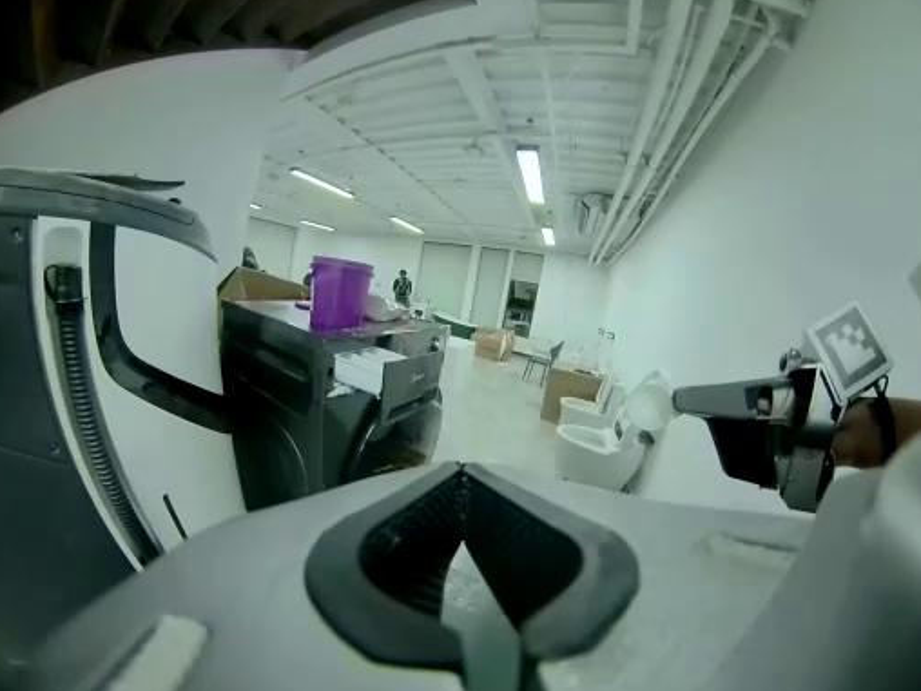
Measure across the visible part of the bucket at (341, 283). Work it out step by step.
Physical size ≈ 13.3 cm
Edge pixels: (313, 292), (367, 294)
Apparent size = √((367 − 313)² + (294 − 292)²) = 54 px
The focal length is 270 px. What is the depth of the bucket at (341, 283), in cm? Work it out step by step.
Depth = focal length × physical size ÷ apparent size = 270 × 13.3 ÷ 54 = 66.5 cm
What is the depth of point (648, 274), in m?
2.510
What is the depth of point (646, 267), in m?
2.584
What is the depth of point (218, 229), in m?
1.272
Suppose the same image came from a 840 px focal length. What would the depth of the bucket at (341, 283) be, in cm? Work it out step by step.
Depth = focal length × physical size ÷ apparent size = 840 × 13.3 ÷ 54 = 206.9 cm
